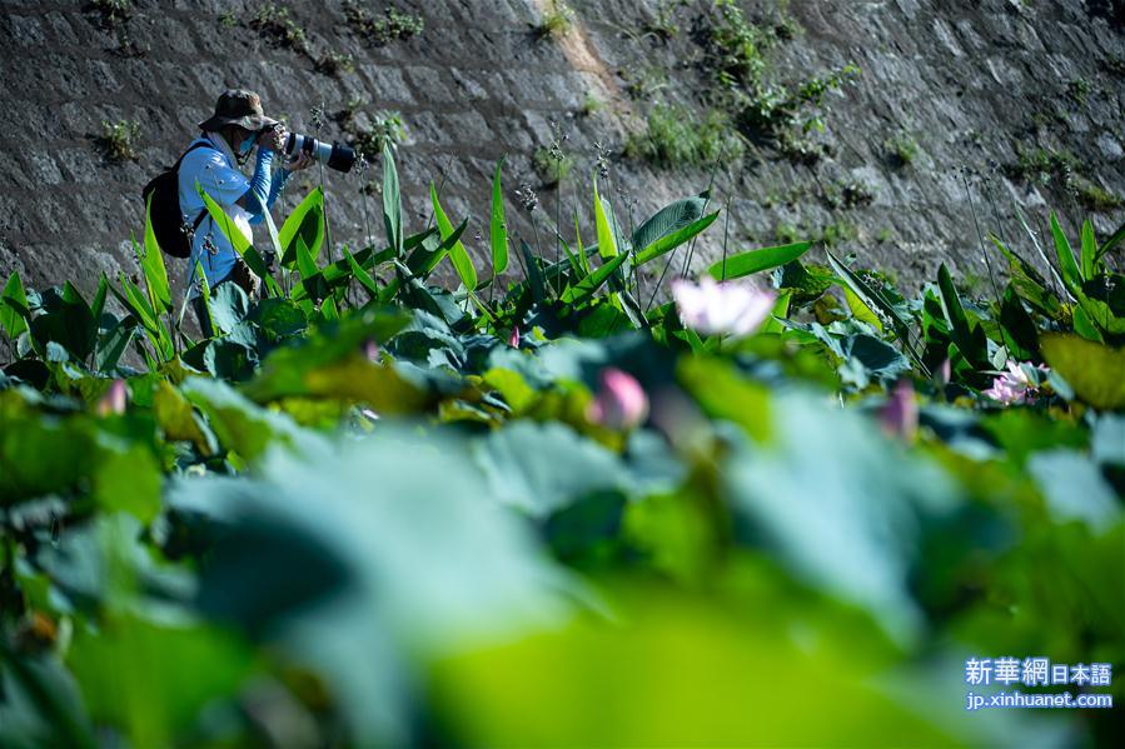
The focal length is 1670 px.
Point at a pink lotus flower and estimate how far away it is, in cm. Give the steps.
Pixel: (722, 306)
Opposite edges: (676, 301), (772, 310)
Size in the image = √((772 − 676)² + (310 − 301)²) = 96 px
True size ≈ 19.9 cm
Distance = focal length × true size ÷ size in the image = 1670 × 19.9 ÷ 96 = 346.2 cm
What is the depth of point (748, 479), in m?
2.788
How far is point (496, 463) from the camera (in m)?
3.014
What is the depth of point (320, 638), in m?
2.708
